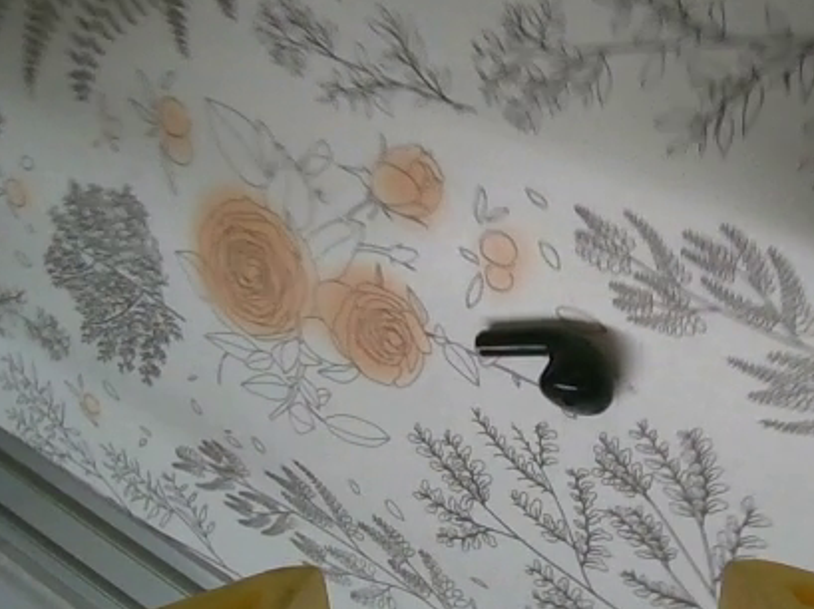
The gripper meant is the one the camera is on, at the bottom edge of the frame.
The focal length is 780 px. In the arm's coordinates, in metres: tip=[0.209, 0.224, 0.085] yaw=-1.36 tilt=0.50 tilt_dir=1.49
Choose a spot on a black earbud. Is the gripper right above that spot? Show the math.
Black earbud: pixel (578, 381)
Spot straight below the gripper: (691, 380)
Gap right in the picture: about -0.021 m
Gap up in the picture: about -0.001 m
Picture right, in the arm's axes = (cos(yaw), sin(yaw)) = (cos(-1.36), sin(-1.36)) = (0.209, -0.978)
Picture up, in the arm's axes = (-sin(yaw), cos(yaw)) = (0.978, 0.209)
Move = gap right * picture right + gap up * picture up = -0.021 * (0.209, -0.978) + (-0.001) * (0.978, 0.209) = (-0.005, 0.020) m
New position = tip + move = (0.209, 0.224) + (-0.005, 0.020) = (0.204, 0.244) m
Length of the move = sqrt((-0.005)^2 + 0.020^2) = 0.021 m
Lined up (within 0.02 m)? 0.021 >= 0.02, so no
